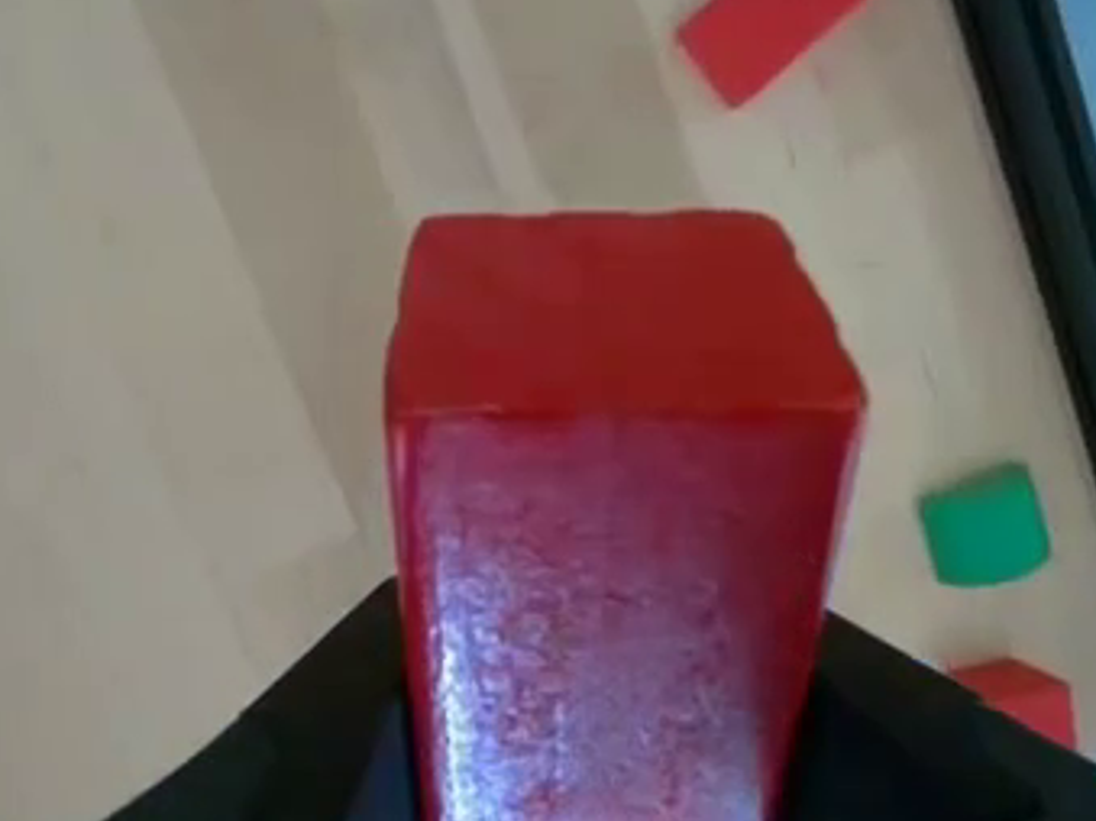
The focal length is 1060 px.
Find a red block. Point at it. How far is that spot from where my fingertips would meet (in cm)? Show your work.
Where the fingertips would meet: at (568, 638), depth: about 10.9 cm
Red block: at (619, 560), depth: about 7.2 cm
Ahead = object depth - fingertip depth = 7.2 - 10.9 = -3.7 cm
Right of the fingertips: about 0.0 cm
Down from the fingertips: about -1.2 cm
Total distance = sqrt(ahead^2 + right^2 + down^2) = sqrt((-3.7)^2 + 0.0^2 + (-1.2)^2) = 3.9 cm
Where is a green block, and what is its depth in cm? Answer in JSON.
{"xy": [984, 525], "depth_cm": 34.2}
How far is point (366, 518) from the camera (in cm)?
33.0
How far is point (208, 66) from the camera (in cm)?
30.8
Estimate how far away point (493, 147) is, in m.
0.323
